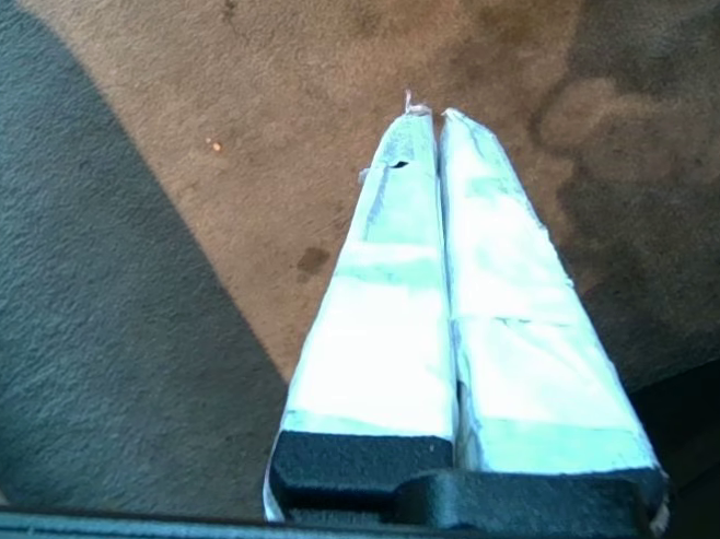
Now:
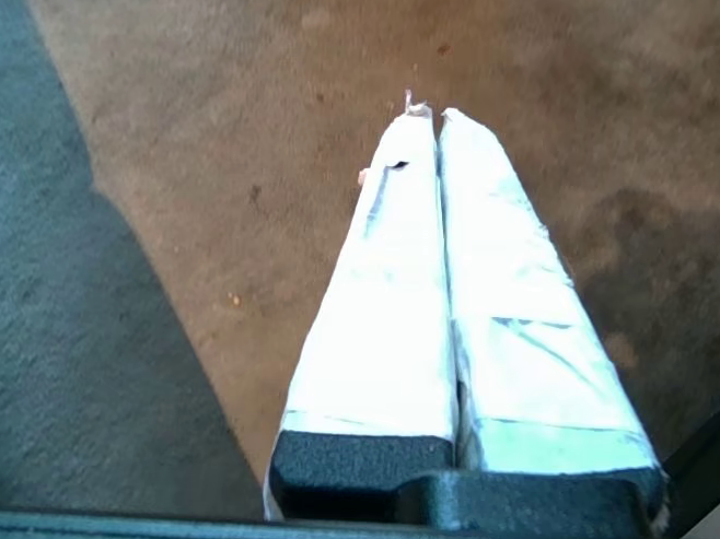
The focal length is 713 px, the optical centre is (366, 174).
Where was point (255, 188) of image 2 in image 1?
[229, 3]
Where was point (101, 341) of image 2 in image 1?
[61, 194]
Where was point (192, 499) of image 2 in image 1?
[187, 356]
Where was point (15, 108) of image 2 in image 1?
out of view
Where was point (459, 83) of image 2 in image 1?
out of view
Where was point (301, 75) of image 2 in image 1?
out of view
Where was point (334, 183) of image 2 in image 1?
out of view
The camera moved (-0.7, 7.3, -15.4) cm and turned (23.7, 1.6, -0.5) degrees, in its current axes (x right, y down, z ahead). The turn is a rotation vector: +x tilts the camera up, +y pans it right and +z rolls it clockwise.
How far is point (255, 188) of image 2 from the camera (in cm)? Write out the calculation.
Match in image 1: (229, 3)
Lens distortion: small
With the camera's turn undone = (229, 3) rotated by (-23.7, -1.6, 0.5) degrees = (210, 301)
Parallax in y = 301 - 188 = 113 px
Pixels from centre = 301 - 174 = 127 px
Depth = (focal length * move down - pixels from centre * move ahead) / parallax = (713 * 7.3 - 127 * (-15.4)) / 113 = (5204.9 - (-1955.8)) / 113 = 7160.7 / 113 = 63.4 cm
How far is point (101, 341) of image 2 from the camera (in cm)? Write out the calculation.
Match in image 1: (61, 194)
Lens distortion: small
With the camera's turn undone = (61, 194) rotated by (-23.7, -1.6, 0.5) degrees = (2, 510)
Parallax in y = 510 - 341 = 169 px
Pixels from centre = 510 - 174 = 336 px
Depth = (focal length * move down - pixels from centre * move ahead) / parallax = (713 * 7.3 - 336 * (-15.4)) / 169 = (5204.9 - (-5174.4)) / 169 = 10379.3 / 169 = 61.4 cm
